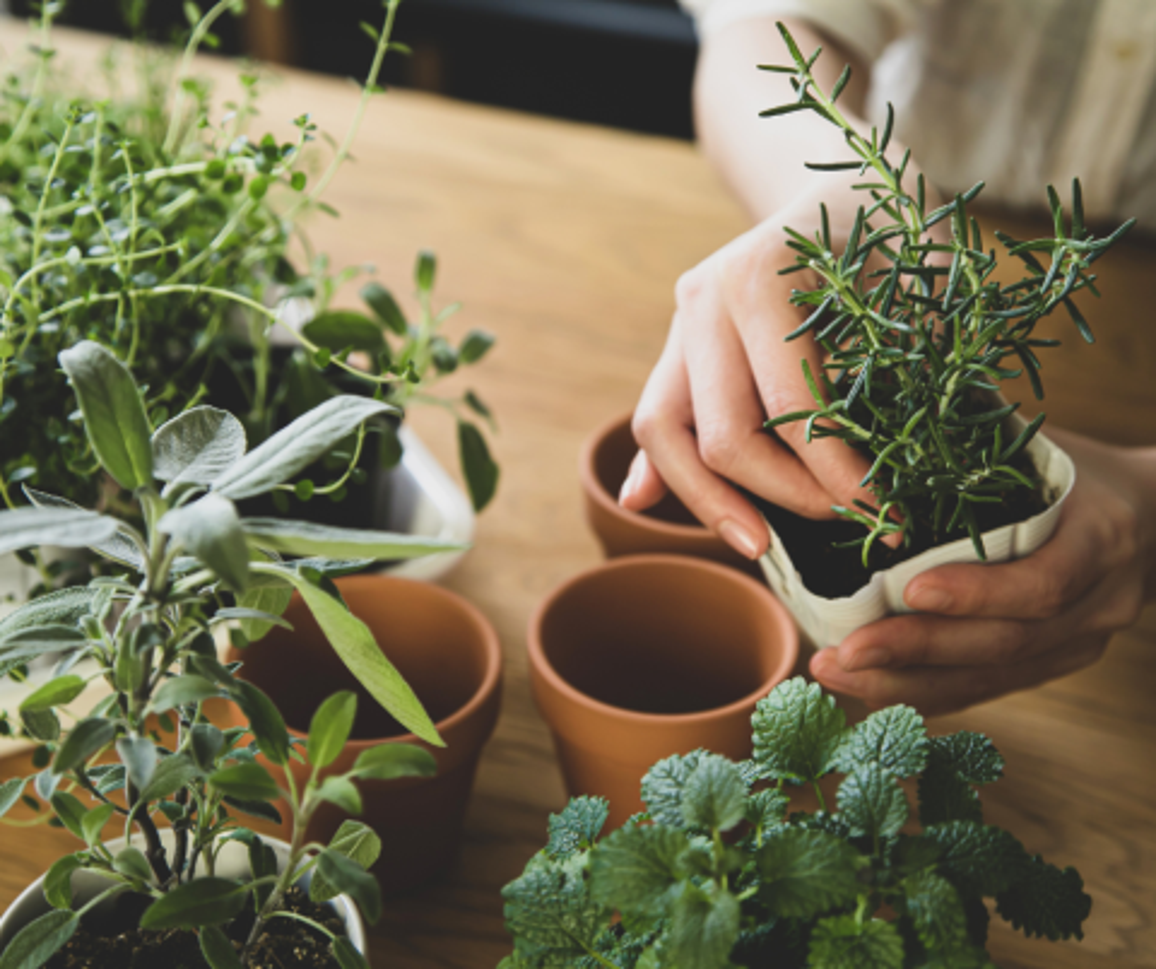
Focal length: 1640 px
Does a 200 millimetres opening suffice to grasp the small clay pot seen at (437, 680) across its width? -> Yes
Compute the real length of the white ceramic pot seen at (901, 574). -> 100 millimetres
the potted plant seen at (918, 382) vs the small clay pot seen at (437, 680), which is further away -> The small clay pot
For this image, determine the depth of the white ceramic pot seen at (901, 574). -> 517 millimetres
